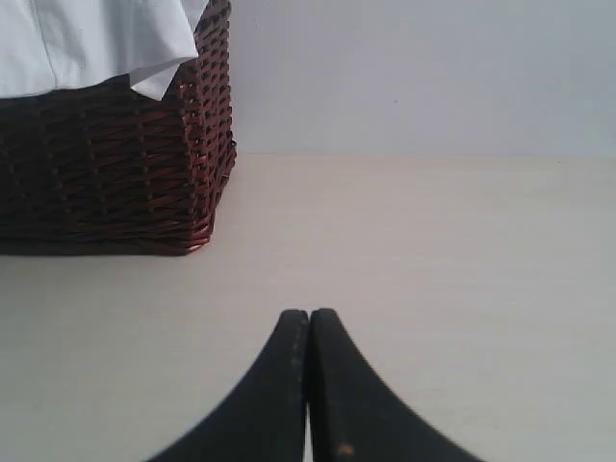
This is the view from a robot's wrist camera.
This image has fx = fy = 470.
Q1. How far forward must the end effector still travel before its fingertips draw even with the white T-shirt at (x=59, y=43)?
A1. 20.7 cm

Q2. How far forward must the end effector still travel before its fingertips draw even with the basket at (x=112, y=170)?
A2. 31.1 cm

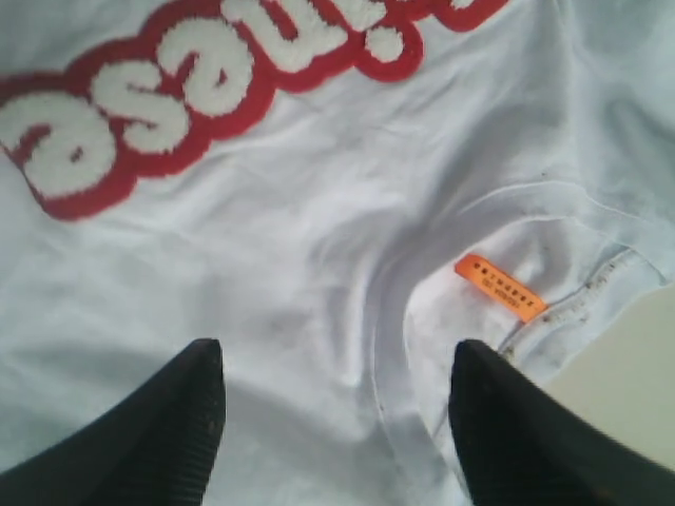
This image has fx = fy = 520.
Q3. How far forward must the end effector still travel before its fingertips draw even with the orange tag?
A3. 12.0 cm

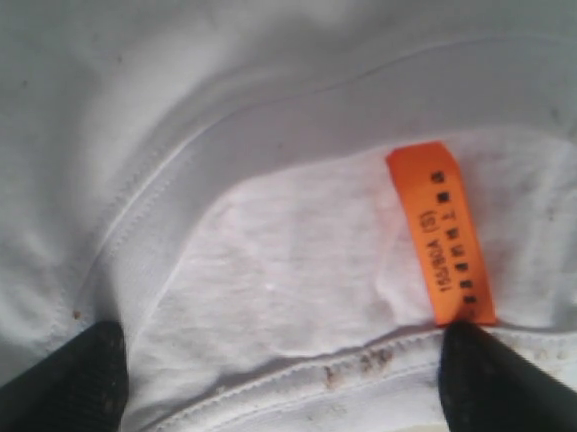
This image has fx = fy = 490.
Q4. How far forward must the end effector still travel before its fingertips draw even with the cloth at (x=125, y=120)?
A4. 0.6 cm

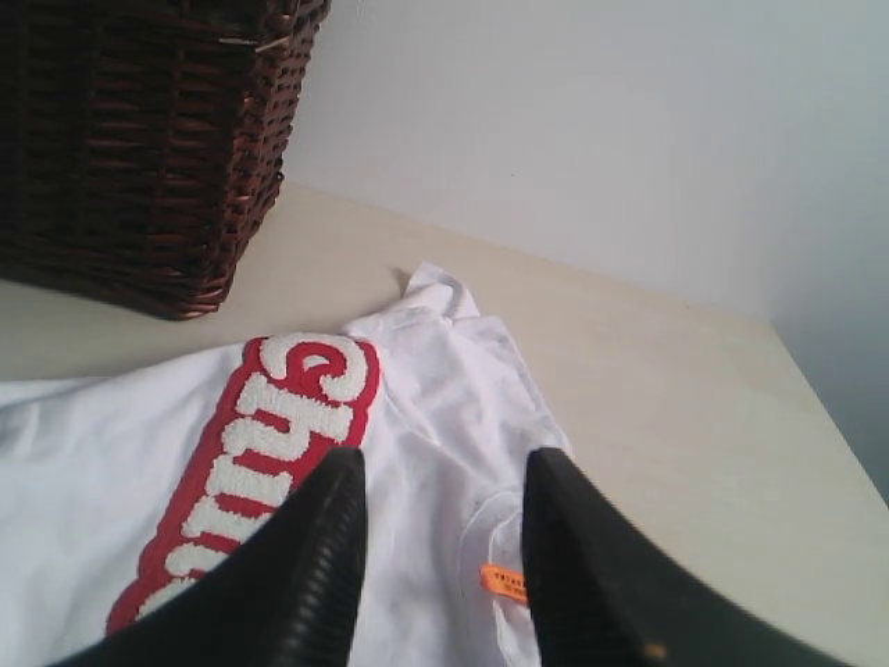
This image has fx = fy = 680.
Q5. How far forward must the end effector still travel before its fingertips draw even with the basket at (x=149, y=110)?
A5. 31.3 cm

